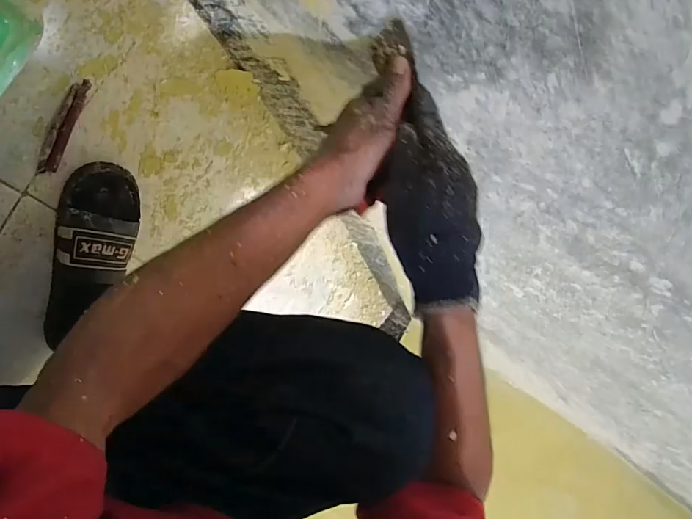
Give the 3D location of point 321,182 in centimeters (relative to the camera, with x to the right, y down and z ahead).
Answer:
(-1.6, -5.4, 31.4)

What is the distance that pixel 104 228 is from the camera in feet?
1.42

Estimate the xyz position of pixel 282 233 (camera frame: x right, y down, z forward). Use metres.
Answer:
(-0.042, -0.017, 0.297)

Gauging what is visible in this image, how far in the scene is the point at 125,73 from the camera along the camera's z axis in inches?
16.84

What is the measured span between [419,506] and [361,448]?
9.0cm

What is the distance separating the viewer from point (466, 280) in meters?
0.30

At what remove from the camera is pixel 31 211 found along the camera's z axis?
396mm

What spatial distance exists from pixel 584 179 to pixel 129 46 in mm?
481

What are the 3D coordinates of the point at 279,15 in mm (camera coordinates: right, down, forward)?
(-52, -252, 416)

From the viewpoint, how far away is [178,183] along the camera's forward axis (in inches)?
22.20

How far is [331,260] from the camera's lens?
3.371 ft

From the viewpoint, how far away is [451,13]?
0.981ft

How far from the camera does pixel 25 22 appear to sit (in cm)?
22.2

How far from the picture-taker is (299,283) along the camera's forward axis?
0.95m

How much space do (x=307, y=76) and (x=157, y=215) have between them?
266mm

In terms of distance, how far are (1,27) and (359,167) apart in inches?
11.81
